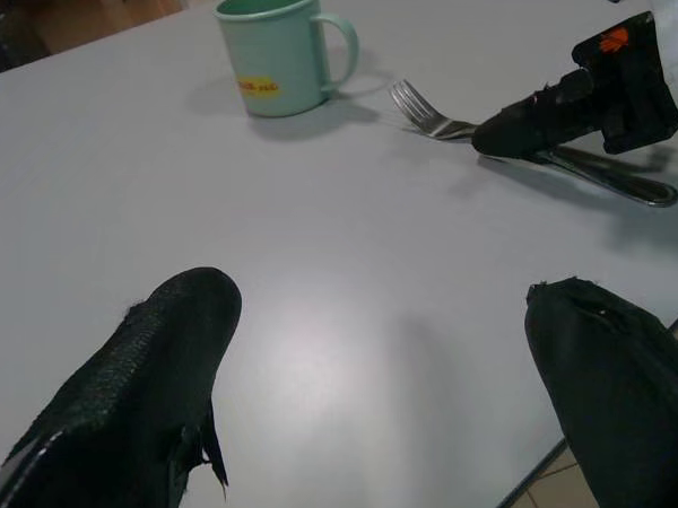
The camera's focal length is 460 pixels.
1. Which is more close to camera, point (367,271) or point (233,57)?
Point (367,271).
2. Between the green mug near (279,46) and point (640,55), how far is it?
Approx. 22 centimetres.
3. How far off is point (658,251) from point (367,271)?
Approx. 13 centimetres.
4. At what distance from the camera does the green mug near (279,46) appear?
Approx. 32 centimetres.
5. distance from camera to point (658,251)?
Approx. 21 centimetres.
